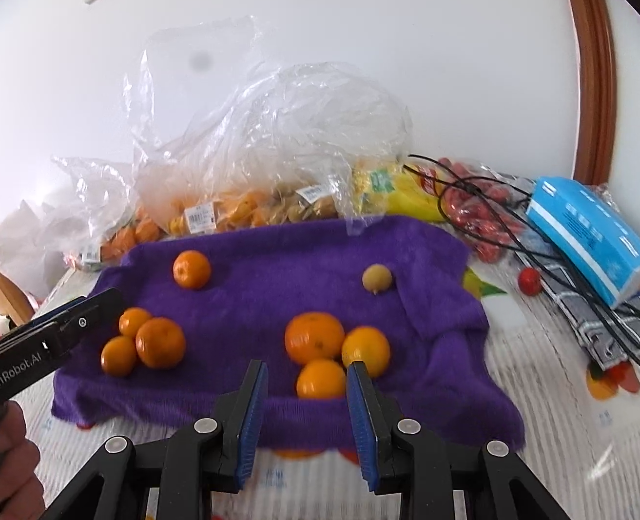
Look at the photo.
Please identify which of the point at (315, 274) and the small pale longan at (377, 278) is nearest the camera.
the small pale longan at (377, 278)
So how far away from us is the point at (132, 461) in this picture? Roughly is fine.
51 mm
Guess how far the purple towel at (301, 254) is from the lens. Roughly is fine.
318 mm
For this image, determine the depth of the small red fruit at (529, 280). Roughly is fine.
232 mm
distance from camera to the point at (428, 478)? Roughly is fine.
50 mm
